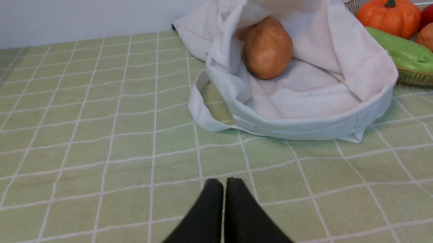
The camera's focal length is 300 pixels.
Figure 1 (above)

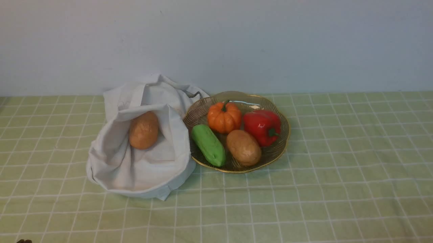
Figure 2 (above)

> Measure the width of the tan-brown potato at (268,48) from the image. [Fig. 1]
About 0.063 m
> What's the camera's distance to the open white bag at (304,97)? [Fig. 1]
About 0.365 m
